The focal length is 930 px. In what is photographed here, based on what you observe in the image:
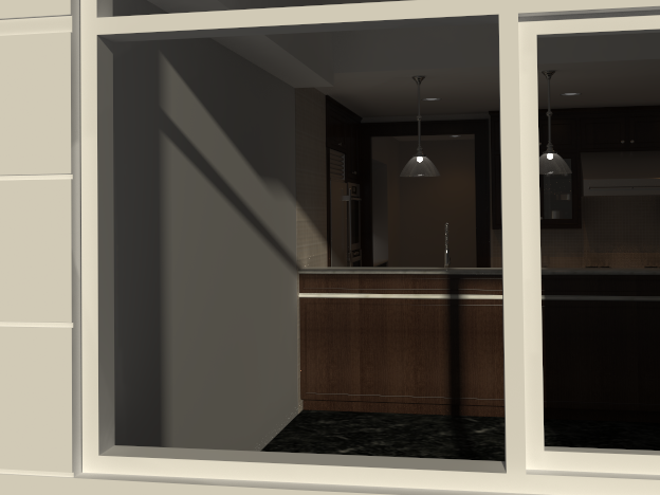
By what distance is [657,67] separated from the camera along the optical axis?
701 centimetres

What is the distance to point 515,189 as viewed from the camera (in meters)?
3.15

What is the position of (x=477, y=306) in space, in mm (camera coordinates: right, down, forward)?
(1090, 430, 7008)

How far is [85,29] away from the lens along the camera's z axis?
3371 millimetres

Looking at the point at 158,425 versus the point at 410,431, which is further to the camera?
the point at 410,431

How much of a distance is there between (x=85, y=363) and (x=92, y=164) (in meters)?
0.73

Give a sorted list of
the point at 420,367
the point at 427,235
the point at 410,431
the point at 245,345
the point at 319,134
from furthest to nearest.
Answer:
1. the point at 427,235
2. the point at 319,134
3. the point at 420,367
4. the point at 410,431
5. the point at 245,345

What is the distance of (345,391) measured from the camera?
7213mm

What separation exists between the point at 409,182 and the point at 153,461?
10.8 m

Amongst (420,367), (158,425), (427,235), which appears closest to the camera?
(158,425)

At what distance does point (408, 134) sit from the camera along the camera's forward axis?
34.0 feet

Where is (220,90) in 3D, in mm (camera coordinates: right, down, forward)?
(-618, -887, 5213)

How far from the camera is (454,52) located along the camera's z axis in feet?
22.6

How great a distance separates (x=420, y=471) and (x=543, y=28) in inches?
61.6

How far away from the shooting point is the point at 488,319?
700 cm

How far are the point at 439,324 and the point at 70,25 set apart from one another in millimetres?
4366

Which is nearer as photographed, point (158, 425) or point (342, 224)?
point (158, 425)

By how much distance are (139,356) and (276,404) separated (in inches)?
102

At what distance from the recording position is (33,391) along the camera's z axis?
3374 millimetres

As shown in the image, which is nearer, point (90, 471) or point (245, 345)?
point (90, 471)

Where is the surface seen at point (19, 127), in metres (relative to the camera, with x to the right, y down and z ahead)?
(-1.13, -0.44, 3.35)

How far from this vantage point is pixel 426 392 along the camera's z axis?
280 inches

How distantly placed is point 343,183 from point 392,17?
238 inches
